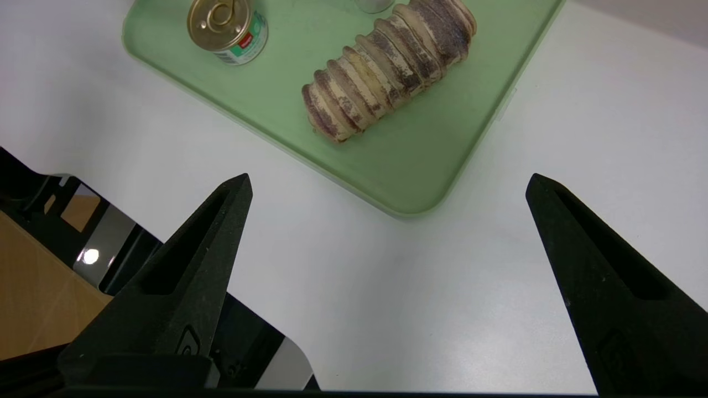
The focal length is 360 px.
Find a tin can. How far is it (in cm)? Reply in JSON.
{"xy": [227, 26], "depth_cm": 32.0}
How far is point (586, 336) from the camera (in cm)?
7.9
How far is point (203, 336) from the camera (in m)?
0.085
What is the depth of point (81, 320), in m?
1.288
